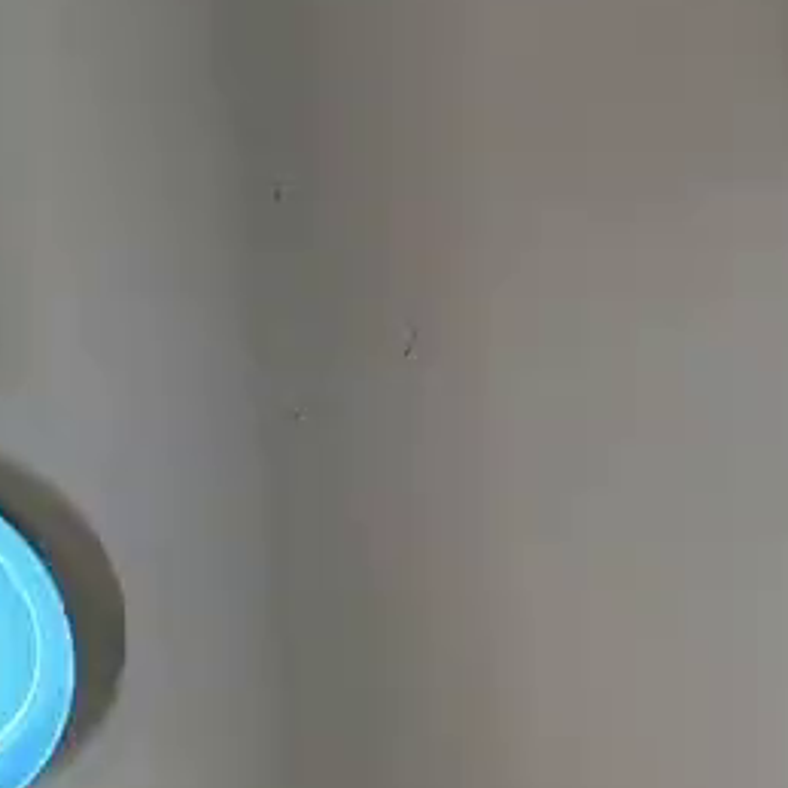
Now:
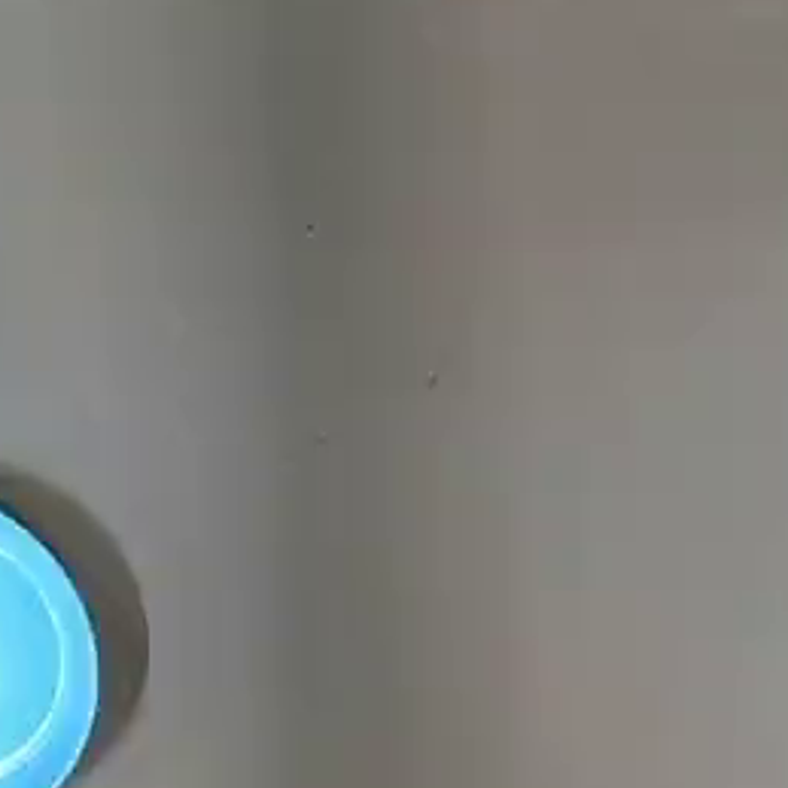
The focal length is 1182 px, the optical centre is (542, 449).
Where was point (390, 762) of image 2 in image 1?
[374, 741]
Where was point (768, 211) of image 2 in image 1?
[748, 170]
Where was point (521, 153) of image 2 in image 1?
[492, 115]
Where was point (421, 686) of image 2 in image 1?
[403, 664]
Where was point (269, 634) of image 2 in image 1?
[247, 614]
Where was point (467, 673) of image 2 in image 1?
[449, 650]
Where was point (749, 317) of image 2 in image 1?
[731, 280]
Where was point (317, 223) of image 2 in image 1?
[285, 192]
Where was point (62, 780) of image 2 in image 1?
[41, 766]
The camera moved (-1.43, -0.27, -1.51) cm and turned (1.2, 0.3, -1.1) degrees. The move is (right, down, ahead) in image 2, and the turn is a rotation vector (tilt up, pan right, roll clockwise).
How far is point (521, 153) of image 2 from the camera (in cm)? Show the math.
In image 1: (492, 115)
Lens distortion: small
Without the rotation = (492, 115) rotated by (-1.2, -0.3, 1.1) degrees = (492, 141)
Shift in x = 492 - 521 = -29 px
Pixels from centre = 492 - 542 = -50 px
Depth = (focal length × move right - pixels from centre × move ahead) / shift = (1182 × (-1.43) - (-50) × (-1.51)) / (-29) = (-1690.26 - 75.5) / (-29) = -1765.76 / (-29) = 60.9 cm
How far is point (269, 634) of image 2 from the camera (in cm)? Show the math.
In image 1: (247, 614)
Lens distortion: small
Without the rotation = (247, 614) rotated by (-1.2, -0.3, 1.1) degrees = (236, 634)
Shift in x = 236 - 269 = -33 px
Pixels from centre = 236 - 542 = -306 px
Depth = (focal length × move right - pixels from centre × move ahead) / shift = (1182 × (-1.43) - (-306) × (-1.51)) / (-33) = (-1690.26 - 462.06) / (-33) = -2152.32 / (-33) = 65.2 cm
